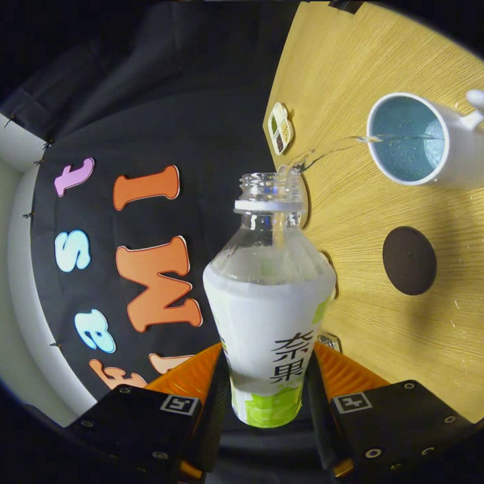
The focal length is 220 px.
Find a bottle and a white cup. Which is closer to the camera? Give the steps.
Bottle: at (269, 277), depth: about 8.3 cm
White cup: at (433, 153), depth: about 16.4 cm
Comparison: 8.3 < 16.4
Closer: bottle
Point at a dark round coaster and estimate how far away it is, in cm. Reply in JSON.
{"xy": [409, 253], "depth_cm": 25.8}
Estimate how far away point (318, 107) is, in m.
0.357
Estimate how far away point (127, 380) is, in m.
0.685
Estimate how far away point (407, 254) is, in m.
0.264
